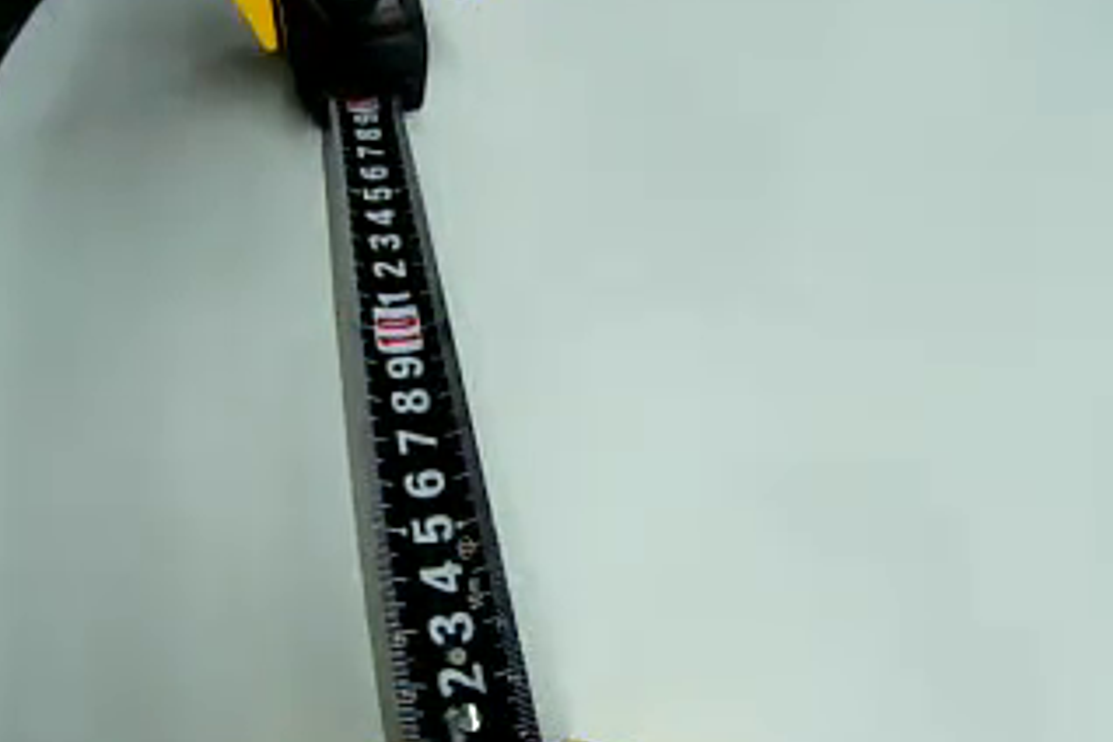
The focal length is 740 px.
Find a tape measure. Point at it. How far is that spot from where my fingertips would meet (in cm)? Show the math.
Where the fingertips would meet: at (502, 727), depth: about 12.5 cm
Tape measure: at (449, 652), depth: about 12.5 cm
Forward = object depth - fingertip depth = 12.5 - 12.5 = 0.0 cm
Right of the fingertips: about -0.9 cm
Down from the fingertips: about -1.5 cm
Straight-line distance = sqrt(forward^2 + right^2 + down^2) = sqrt(0.0^2 + (-0.9)^2 + (-1.5)^2) = 1.7 cm
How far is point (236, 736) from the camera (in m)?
0.127
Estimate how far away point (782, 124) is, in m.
0.212
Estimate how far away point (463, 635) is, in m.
0.127
